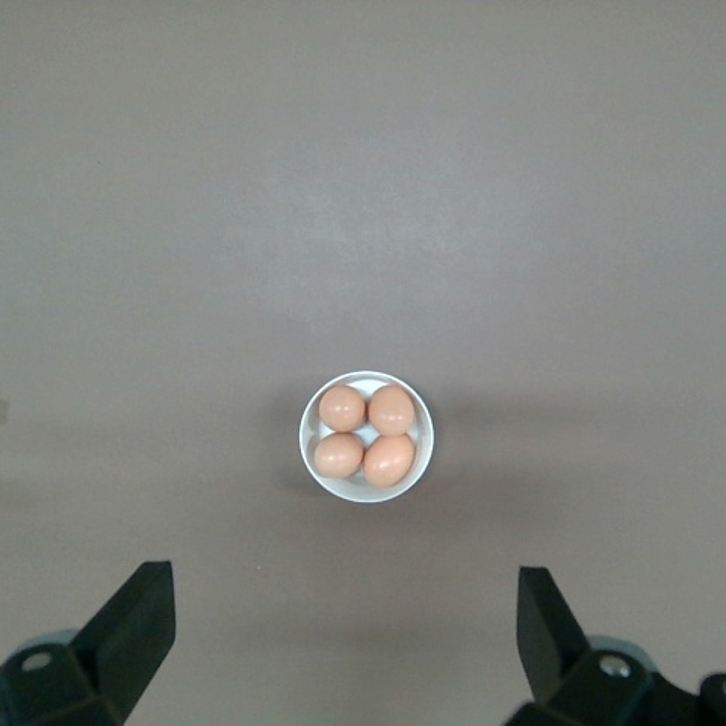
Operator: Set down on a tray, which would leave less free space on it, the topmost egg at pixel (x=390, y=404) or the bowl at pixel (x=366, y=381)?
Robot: The bowl.
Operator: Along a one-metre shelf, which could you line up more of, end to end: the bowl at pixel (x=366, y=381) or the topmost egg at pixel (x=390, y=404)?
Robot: The topmost egg.
